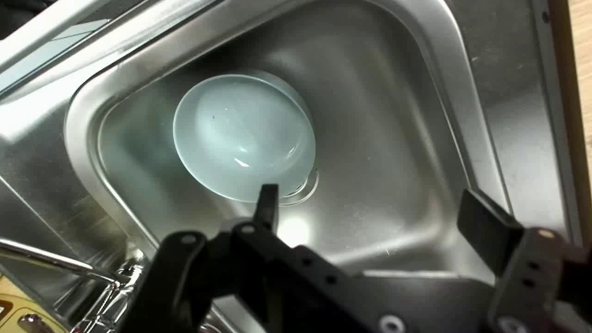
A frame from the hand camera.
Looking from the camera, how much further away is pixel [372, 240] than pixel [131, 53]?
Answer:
Just about 0.224 m.
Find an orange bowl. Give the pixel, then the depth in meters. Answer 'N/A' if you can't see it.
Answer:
N/A
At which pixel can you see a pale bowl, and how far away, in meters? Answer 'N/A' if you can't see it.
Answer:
[240, 134], 0.475 m
